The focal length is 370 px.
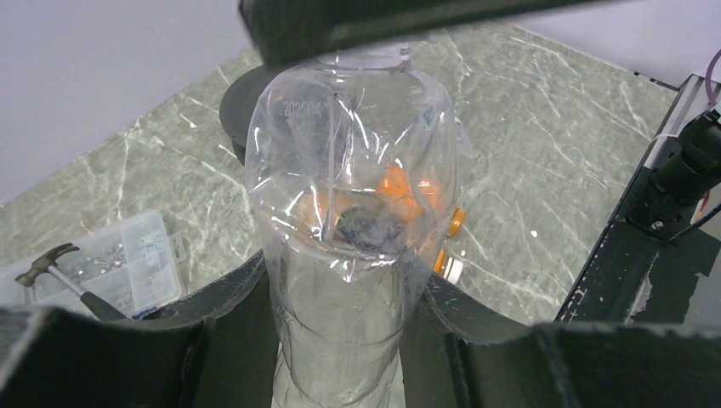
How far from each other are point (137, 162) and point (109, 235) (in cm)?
16.0

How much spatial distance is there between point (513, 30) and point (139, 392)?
34.66 inches

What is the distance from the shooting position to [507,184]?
1.808ft

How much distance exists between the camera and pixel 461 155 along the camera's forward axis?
0.581 m

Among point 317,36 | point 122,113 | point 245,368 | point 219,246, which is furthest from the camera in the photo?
point 122,113

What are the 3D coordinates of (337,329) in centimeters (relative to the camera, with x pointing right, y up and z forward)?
(-0.6, -3.4, 10.2)

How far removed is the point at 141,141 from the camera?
1.990ft

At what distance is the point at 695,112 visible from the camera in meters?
0.622

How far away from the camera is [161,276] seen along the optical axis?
0.440 m

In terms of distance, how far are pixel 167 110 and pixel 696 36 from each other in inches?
36.80

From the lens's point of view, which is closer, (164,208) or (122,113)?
(164,208)

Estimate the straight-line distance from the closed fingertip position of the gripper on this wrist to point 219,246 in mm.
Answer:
402

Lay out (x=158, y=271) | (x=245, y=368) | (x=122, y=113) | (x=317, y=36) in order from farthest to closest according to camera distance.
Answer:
(x=122, y=113) > (x=158, y=271) > (x=245, y=368) > (x=317, y=36)

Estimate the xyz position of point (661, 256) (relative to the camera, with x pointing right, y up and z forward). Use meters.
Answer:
(0.402, -0.066, 0.482)

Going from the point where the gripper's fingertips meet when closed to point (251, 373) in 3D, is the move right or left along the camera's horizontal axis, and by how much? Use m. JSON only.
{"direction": "left", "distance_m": 0.022}

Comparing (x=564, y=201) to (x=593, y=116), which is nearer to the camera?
(x=564, y=201)

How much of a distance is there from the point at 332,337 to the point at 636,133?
0.702m

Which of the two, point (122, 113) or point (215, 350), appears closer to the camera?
point (215, 350)

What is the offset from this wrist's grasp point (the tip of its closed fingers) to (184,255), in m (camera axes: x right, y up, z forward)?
(-0.232, -0.049, 0.347)

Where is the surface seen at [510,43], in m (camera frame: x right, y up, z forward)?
(0.303, 0.327, 0.732)

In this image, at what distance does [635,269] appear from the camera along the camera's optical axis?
1.556 feet

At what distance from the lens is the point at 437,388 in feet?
0.244

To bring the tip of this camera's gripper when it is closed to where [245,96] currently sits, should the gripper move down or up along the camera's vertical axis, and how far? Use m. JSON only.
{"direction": "up", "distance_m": 0.186}

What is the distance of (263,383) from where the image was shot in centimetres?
10.8

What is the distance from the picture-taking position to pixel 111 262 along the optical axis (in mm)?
449

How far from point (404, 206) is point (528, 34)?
820 millimetres

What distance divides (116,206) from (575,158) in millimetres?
707
